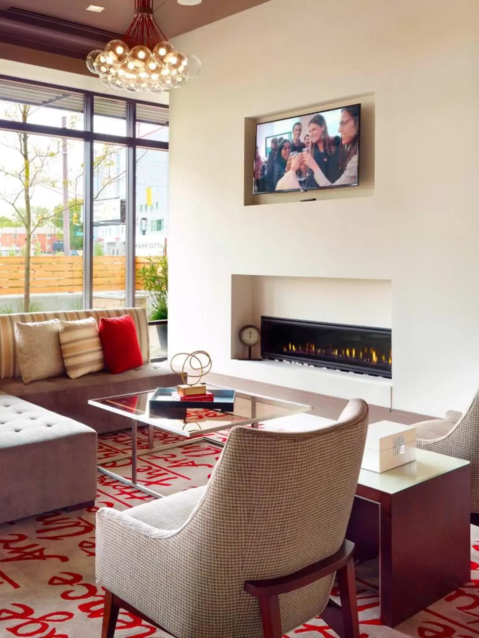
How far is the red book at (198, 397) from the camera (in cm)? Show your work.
Edges: (179, 396), (213, 396)
Actual size ≈ 20.1 cm
Size in pixels = 213 − 179 = 34 px
Focal length ≈ 690 px
Depth = focal length × actual size ÷ size in pixels = 690 × 20.1 ÷ 34 = 407.9 cm
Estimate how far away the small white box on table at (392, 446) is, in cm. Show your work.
Edges: (365, 446), (416, 446)
Actual size ≈ 20.4 cm
Size in pixels = 416 − 365 = 51 px
Depth = focal length × actual size ÷ size in pixels = 690 × 20.4 ÷ 51 = 276.0 cm
